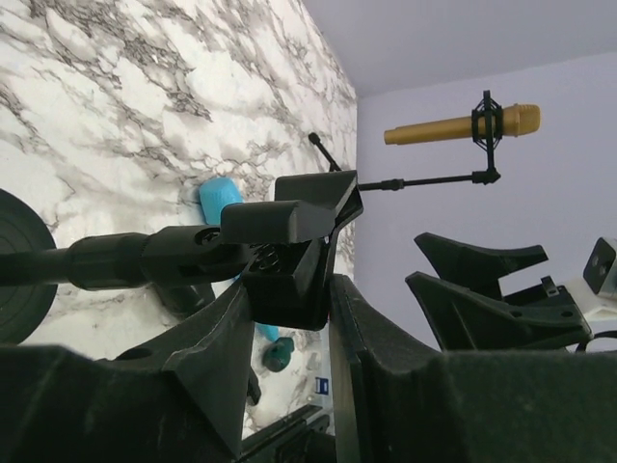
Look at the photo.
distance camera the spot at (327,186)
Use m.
0.16

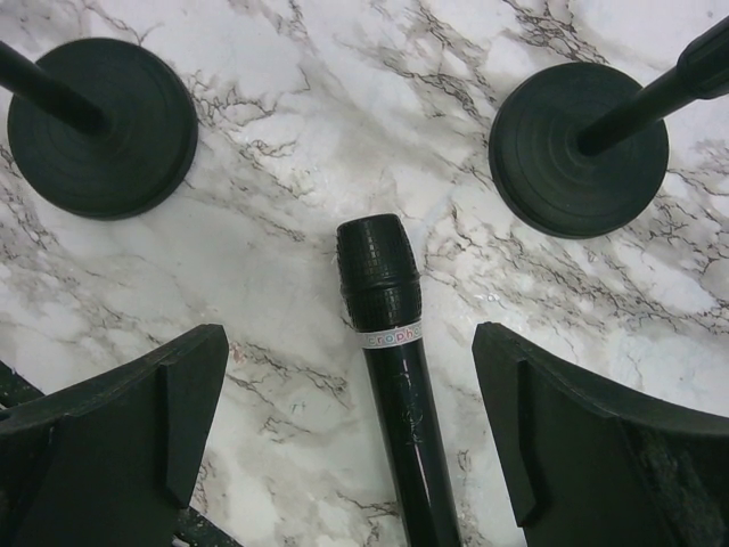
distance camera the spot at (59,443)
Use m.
0.07

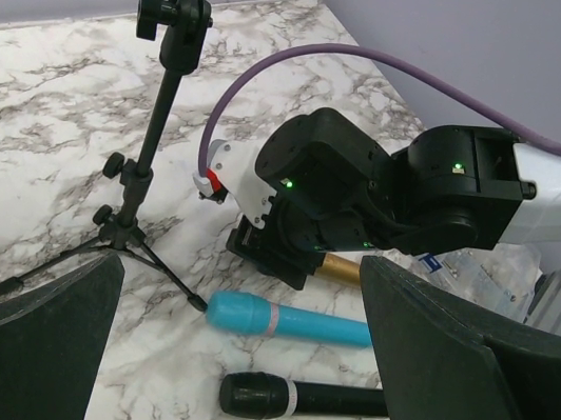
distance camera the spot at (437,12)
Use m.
0.77

